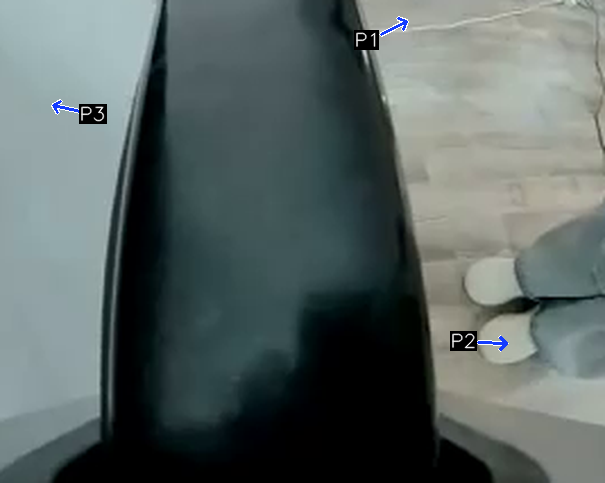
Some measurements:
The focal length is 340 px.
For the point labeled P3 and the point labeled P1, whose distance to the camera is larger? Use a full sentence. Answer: Comparing the point labeled P1 and the point labeled P3, the more distant object is the point labeled P1.
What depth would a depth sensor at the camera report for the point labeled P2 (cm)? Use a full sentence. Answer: Seen from the camera, the point labeled P2 lies at a depth of 69.2 cm.
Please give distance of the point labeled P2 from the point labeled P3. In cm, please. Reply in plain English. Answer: Straight-line distance, the point labeled P2 to the point labeled P3: 87.0 cm.
